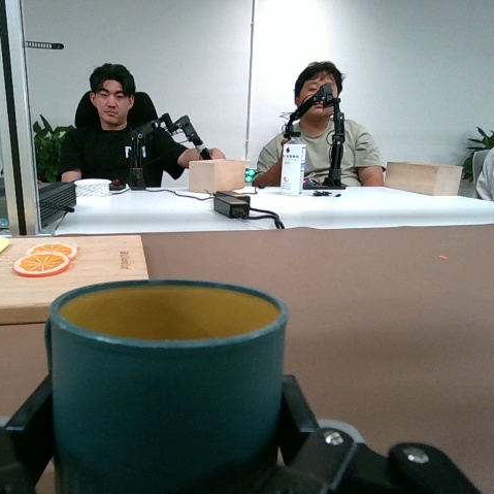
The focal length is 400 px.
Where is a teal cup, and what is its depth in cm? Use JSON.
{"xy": [166, 366], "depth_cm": 9.6}
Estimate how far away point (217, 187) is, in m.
1.197
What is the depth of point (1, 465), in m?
0.093
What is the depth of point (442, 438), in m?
0.212
